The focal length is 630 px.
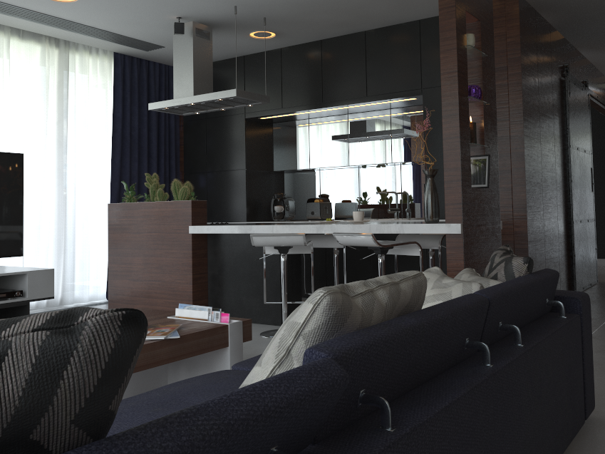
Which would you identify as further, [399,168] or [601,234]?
[601,234]

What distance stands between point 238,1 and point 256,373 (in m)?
4.24

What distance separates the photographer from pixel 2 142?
555 centimetres

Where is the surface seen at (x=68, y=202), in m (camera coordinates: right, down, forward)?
(-2.27, -0.24, 6.16)

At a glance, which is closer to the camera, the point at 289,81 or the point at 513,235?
the point at 513,235

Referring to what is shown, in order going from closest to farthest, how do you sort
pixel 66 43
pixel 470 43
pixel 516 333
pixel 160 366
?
pixel 516 333, pixel 160 366, pixel 470 43, pixel 66 43

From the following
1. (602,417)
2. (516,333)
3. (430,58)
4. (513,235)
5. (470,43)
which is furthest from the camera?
(430,58)

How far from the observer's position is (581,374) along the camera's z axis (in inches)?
92.9

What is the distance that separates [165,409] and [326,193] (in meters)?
5.27

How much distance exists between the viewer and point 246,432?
831 mm

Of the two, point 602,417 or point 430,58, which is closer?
point 602,417

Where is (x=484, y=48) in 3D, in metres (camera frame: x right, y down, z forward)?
(1.22, -1.20, 4.14)

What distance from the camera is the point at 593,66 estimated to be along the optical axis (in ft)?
24.1

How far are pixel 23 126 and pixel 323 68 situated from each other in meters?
2.85

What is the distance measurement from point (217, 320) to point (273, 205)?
3.82m

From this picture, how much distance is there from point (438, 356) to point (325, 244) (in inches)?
130

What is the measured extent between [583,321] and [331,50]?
425cm

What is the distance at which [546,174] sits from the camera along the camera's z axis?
542 centimetres

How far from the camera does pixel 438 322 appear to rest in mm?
1451

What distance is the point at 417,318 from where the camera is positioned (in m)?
1.40

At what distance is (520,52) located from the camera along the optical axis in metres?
4.85

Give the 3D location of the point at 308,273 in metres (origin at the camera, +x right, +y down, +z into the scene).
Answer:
(0.06, 0.45, 6.26)

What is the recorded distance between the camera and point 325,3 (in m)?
5.04
